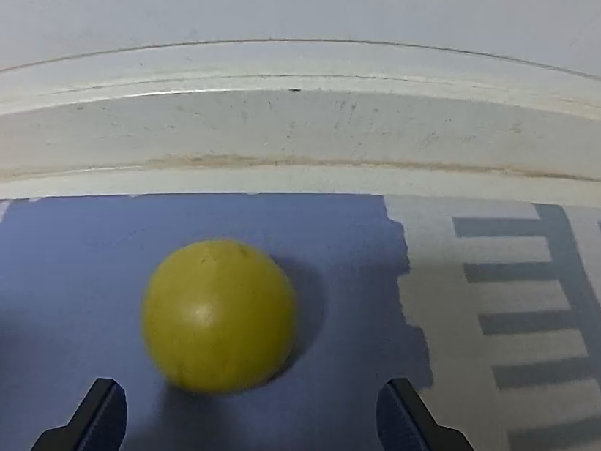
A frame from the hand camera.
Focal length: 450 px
the raised ledge at (244, 124) → the yellow-green round fruit at (219, 315) length: 12.2 cm
depth reading for the raised ledge: 21.2 cm
range to the yellow-green round fruit: 12.1 cm
required jaw opening for the yellow-green round fruit: 4.6 cm
